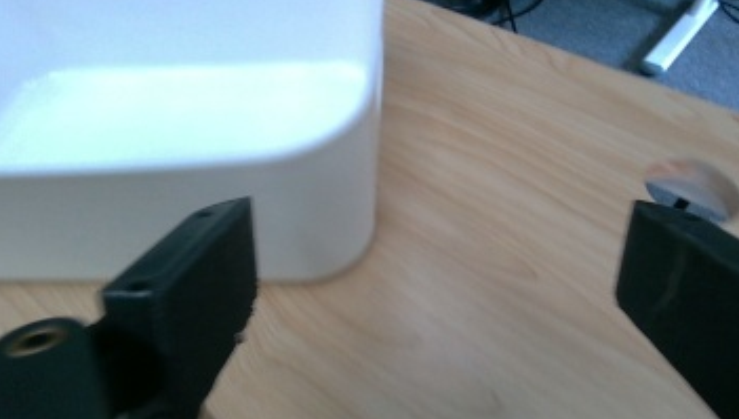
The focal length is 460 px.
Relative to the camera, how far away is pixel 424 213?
244 millimetres

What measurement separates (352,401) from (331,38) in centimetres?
24.0

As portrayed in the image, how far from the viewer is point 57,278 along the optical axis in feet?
0.737

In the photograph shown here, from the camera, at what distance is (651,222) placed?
81 mm

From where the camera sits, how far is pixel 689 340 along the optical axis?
2.86 inches

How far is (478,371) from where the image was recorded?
189 millimetres

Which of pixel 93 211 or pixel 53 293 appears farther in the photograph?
pixel 53 293

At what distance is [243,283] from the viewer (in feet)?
0.292

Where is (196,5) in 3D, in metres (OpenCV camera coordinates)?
(-0.116, -0.138, 0.311)

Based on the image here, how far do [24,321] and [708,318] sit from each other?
10.54 inches

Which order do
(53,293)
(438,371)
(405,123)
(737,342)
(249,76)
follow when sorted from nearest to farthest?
(737,342) → (438,371) → (53,293) → (405,123) → (249,76)

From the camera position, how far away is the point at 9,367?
0.057 m

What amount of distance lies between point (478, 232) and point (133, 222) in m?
0.157

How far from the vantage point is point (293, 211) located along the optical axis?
18.2 cm

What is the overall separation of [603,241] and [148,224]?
20.9cm

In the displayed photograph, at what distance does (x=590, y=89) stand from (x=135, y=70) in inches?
12.85

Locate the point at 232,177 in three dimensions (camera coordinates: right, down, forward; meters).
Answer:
(-0.048, -0.011, 0.165)

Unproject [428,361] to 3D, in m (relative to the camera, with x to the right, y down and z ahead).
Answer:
(0.025, 0.064, 0.194)

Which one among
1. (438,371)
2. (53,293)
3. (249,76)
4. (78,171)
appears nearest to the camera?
(78,171)

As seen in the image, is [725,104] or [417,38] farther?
[725,104]

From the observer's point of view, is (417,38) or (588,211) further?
(417,38)

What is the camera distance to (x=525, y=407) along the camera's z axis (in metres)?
0.179

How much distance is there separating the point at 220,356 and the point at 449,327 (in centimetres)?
14.0
